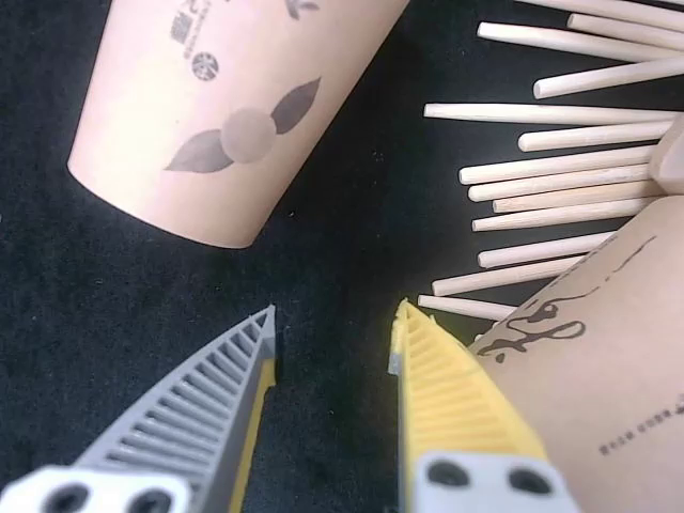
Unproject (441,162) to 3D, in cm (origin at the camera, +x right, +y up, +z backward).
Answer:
(3.8, 2.9, -16.3)

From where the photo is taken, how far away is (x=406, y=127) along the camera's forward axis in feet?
0.535

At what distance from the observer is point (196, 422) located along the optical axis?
3.50 inches

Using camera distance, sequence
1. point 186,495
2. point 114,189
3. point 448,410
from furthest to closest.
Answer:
point 114,189 → point 448,410 → point 186,495

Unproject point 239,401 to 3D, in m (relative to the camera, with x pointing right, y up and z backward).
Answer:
(-0.017, -0.029, -0.095)

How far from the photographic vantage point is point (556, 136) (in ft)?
0.527

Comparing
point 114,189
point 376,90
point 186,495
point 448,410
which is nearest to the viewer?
point 186,495

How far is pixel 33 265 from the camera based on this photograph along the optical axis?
0.551ft

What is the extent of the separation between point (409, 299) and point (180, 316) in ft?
0.260

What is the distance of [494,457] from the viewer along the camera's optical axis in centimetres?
7.5

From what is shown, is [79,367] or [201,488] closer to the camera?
[201,488]

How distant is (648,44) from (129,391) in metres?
0.207

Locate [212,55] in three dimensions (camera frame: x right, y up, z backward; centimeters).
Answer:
(-2.5, 4.1, -10.3)

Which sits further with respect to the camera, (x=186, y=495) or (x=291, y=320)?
(x=291, y=320)

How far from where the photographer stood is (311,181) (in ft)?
0.540

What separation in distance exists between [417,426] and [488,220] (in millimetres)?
93

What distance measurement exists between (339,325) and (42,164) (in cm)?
11.5

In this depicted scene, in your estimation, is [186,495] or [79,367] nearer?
[186,495]

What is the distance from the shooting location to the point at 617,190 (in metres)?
0.161

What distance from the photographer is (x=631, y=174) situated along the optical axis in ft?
0.523

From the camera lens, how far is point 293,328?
0.167 m

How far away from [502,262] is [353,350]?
5.9 centimetres

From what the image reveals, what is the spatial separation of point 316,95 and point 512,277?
0.093 metres
